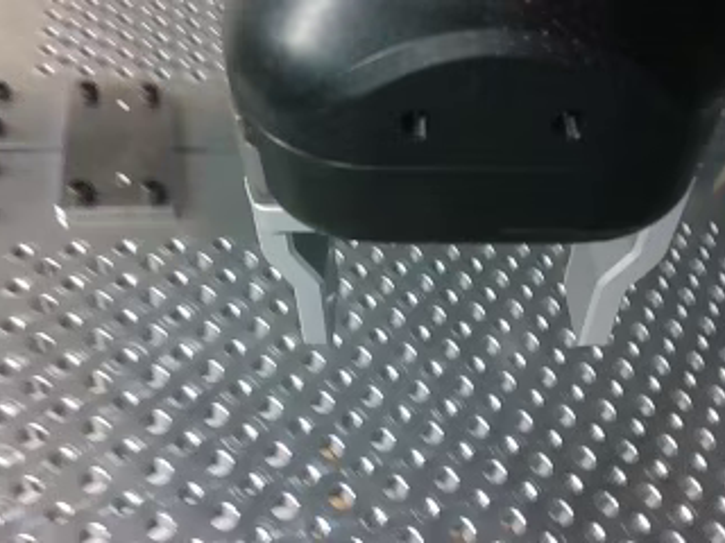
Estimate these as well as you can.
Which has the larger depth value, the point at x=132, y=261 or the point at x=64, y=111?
point at x=64, y=111
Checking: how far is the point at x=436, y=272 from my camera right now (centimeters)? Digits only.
33.0
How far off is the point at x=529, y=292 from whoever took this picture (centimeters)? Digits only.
33.1
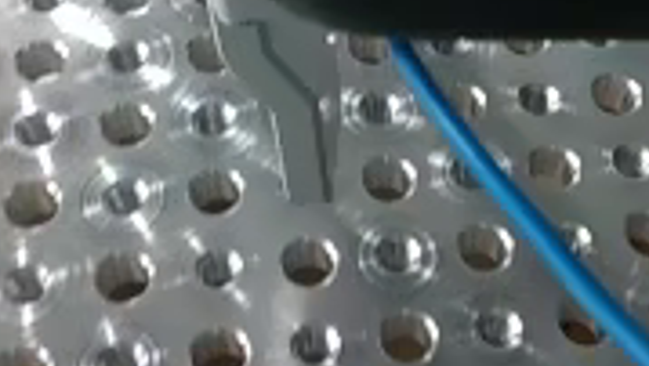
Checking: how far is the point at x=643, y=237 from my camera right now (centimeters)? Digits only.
18.4
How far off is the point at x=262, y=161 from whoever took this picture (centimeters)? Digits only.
18.7
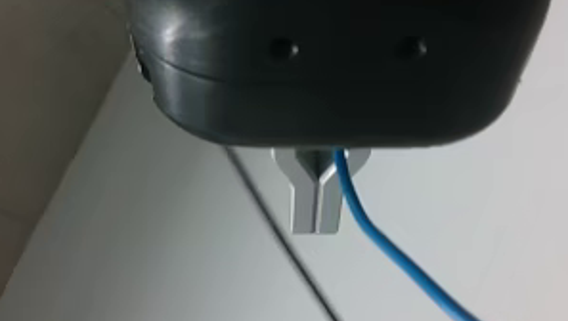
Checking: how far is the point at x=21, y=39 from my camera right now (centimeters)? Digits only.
196.2
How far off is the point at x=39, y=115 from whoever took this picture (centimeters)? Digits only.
200.7
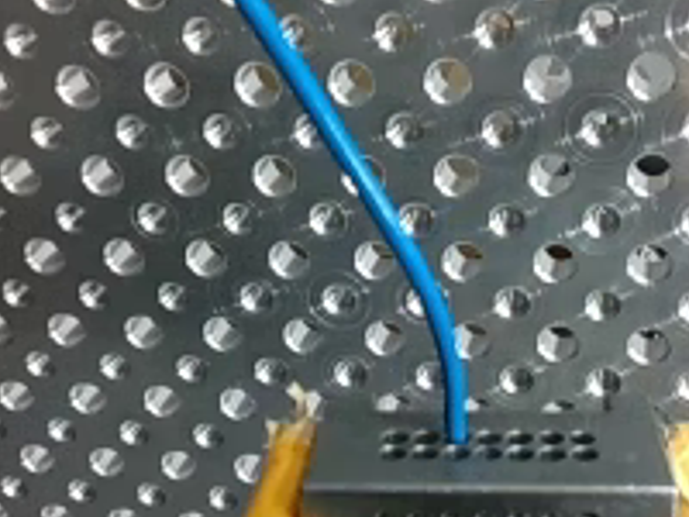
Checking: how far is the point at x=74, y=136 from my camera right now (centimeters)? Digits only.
23.7
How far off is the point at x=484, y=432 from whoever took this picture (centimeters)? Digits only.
12.3
